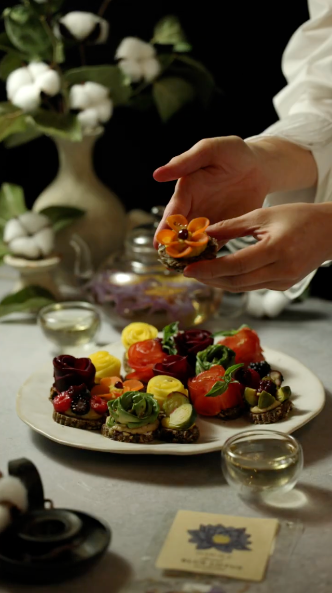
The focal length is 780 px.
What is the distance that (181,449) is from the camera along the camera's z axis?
3.02ft

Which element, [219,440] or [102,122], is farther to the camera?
[102,122]

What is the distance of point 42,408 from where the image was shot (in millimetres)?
1054

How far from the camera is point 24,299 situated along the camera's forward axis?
60.7 inches

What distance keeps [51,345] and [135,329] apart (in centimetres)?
28

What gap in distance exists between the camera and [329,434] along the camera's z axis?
104 cm

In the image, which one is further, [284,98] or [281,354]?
[284,98]

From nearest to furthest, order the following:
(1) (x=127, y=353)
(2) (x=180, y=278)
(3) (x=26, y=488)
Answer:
(3) (x=26, y=488) < (1) (x=127, y=353) < (2) (x=180, y=278)

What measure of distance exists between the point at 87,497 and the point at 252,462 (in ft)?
0.65

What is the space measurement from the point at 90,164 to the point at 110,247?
0.61ft

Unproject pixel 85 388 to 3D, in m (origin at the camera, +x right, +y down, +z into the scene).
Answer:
(-0.11, 0.12, 1.03)

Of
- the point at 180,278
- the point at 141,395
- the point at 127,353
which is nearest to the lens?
the point at 141,395

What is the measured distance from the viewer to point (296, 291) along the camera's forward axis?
4.77 ft

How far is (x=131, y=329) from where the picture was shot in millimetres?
1217

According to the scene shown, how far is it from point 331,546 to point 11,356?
75 centimetres

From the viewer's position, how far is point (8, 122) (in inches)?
61.8

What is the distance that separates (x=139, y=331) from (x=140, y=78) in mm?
674

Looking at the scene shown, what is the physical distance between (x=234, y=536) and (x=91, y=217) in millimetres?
993

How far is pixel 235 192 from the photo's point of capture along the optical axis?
4.02ft

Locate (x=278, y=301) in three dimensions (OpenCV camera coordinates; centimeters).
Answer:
(22, 1, 153)

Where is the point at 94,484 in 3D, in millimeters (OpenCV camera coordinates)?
(-84, 221, 918)

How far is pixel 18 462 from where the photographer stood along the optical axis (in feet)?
2.63
